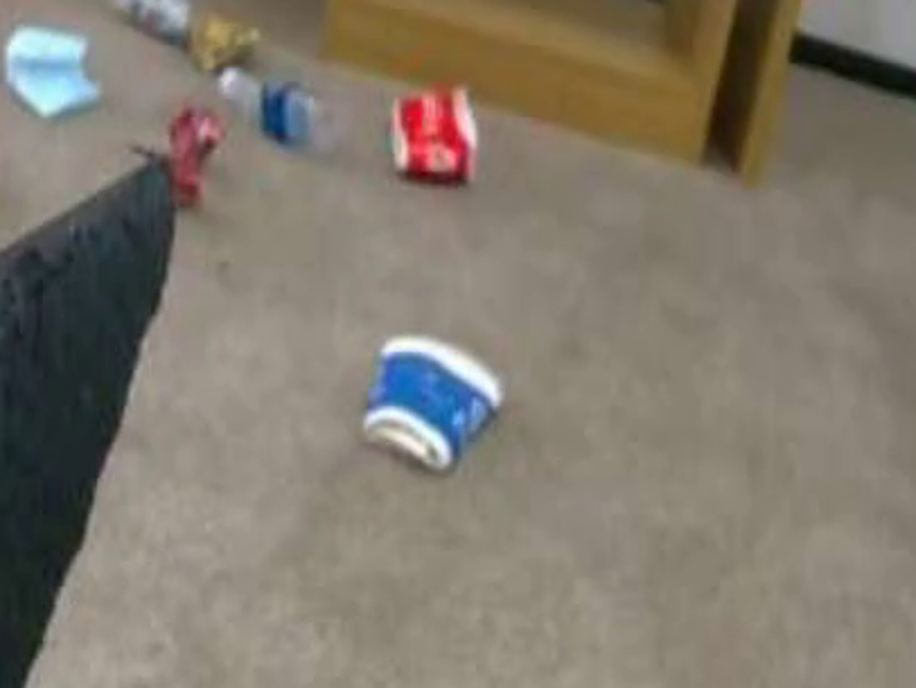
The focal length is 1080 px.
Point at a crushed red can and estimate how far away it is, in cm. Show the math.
Pixel: (429, 125)
Opposite edges: (391, 135), (477, 135)
Size in pixels = 477 - 391 = 86 px
Real size ≈ 10.9 cm
Depth = focal length * real size / size in pixels = 1080 * 10.9 / 86 = 136.9 cm
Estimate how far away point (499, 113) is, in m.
1.587
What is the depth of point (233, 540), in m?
0.801
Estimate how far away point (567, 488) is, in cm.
95.2
